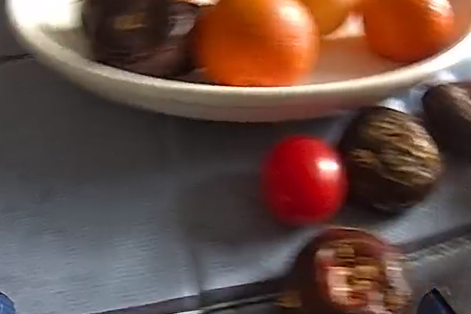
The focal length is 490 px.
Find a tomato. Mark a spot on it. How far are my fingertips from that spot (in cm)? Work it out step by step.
Where the fingertips would meet: pixel (213, 286), depth ≈ 13.1 cm
Tomato: pixel (303, 175), depth ≈ 15.9 cm
Ahead = object depth - fingertip depth = 15.9 - 13.1 = 2.8 cm
Right of the fingertips ≈ 2.9 cm
Down from the fingertips ≈ -2.9 cm
Straight-line distance = √(ahead² + right² + down²) = √(2.8² + 2.9² + (-2.9)²) = 5.0 cm
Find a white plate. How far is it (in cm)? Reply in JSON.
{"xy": [42, 2], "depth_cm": 24.5}
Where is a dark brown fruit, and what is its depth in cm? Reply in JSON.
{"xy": [347, 294], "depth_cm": 13.1}
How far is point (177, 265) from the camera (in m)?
0.162
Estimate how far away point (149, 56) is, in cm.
17.7
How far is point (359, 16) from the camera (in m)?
0.224
